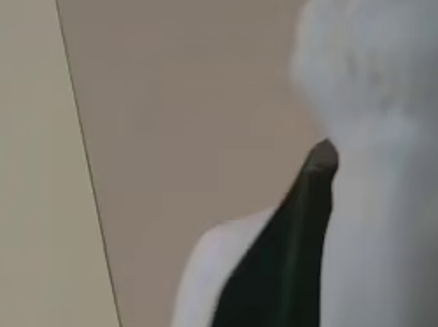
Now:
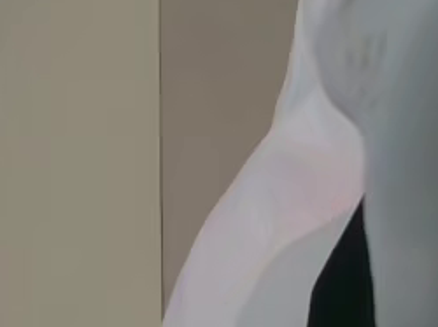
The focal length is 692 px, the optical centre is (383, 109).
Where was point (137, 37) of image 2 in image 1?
[36, 19]
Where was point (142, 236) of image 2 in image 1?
[74, 192]
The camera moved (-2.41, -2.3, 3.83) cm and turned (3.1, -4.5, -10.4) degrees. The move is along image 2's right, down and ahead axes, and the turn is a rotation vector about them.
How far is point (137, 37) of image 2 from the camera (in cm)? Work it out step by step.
In image 1: (36, 19)
Lens distortion: small
Without the rotation = (36, 19) rotated by (-3.1, 4.5, 10.4) degrees = (121, 5)
Disparity in y = 5 - 37 = -32 px
Pixels from centre = 5 - 109 = -104 px
Depth = (focal length · move down - pixels from centre · move ahead) / disparity = (692 · (-2.3) - (-104) · 3.83) / (-32) = (-1591.6 - (-398.32)) / (-32) = -1193.28 / (-32) = 37.3 cm
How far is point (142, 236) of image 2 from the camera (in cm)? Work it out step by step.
In image 1: (74, 192)
Lens distortion: small
Without the rotation = (74, 192) rotated by (-3.1, 4.5, 10.4) degrees = (122, 176)
Disparity in y = 176 - 236 = -60 px
Pixels from centre = 176 - 109 = 67 px
Depth = (focal length · move down - pixels from centre · move ahead) / disparity = (692 · (-2.3) - 67 · 3.83) / (-60) = (-1591.6 - 256.61) / (-60) = -1848.21 / (-60) = 30.8 cm
